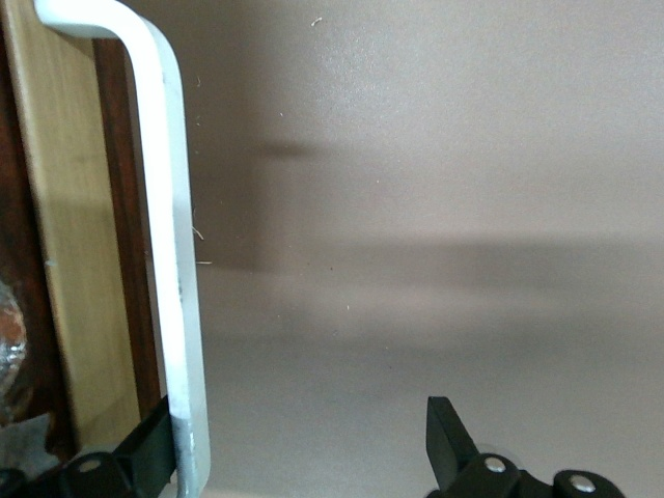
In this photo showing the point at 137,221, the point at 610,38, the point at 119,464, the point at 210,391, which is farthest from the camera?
the point at 210,391

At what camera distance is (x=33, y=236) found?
0.403 feet

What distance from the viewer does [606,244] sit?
0.23 m

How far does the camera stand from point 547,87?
0.22 metres

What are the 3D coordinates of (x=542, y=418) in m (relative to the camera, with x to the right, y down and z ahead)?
(0.138, 0.110, 0.266)

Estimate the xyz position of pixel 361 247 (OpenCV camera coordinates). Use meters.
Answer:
(0.017, -0.004, 0.258)

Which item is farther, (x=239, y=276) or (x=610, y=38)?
(x=239, y=276)

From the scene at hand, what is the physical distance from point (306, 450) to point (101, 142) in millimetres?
255

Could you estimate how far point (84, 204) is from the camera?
0.446 ft

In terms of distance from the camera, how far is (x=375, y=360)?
27.5 centimetres

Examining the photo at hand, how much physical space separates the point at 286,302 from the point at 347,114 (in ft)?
0.42

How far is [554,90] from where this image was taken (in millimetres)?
219

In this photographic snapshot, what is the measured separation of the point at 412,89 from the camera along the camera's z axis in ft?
0.76

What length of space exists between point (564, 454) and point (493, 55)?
260mm

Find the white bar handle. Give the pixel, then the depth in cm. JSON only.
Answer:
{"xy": [171, 259], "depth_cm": 12.2}

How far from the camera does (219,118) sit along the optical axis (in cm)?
25.2

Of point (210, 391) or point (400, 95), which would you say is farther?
point (210, 391)

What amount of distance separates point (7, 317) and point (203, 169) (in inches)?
6.37
